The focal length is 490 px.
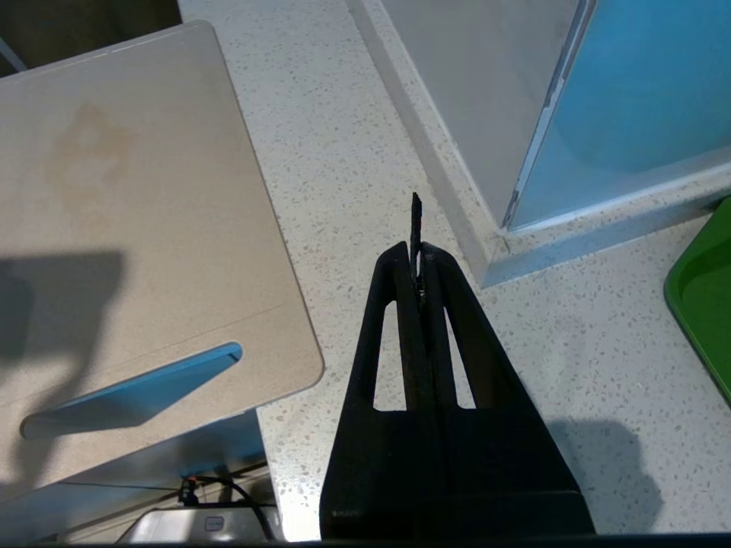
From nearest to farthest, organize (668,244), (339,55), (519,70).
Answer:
(519,70), (668,244), (339,55)

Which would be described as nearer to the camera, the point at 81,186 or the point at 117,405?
the point at 117,405

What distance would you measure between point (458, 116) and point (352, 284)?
13.6 centimetres

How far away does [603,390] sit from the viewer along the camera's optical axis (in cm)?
31.4

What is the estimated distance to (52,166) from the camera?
1.336 ft

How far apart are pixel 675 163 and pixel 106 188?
0.416 metres

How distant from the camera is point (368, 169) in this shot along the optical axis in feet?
1.301

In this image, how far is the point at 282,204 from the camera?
1.265 ft

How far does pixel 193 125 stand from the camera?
1.381ft

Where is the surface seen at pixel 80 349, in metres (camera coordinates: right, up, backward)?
(-0.198, -0.052, -0.339)

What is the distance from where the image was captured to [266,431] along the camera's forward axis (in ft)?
1.029

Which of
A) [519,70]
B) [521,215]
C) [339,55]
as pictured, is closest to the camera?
[519,70]

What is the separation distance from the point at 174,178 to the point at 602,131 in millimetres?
313

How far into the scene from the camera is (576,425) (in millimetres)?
305

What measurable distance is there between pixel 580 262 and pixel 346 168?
19.4 centimetres

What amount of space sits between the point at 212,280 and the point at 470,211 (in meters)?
0.190

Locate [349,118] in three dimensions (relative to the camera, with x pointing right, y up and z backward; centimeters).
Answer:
(-1.4, 13.4, -42.2)

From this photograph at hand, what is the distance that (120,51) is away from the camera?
466 mm

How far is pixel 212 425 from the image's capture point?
311 mm

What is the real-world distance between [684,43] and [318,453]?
0.955 ft

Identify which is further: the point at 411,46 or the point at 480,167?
the point at 411,46

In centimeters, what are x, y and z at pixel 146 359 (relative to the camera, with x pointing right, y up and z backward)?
(-14.9, -5.8, -33.4)

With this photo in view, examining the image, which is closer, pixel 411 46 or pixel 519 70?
pixel 519 70
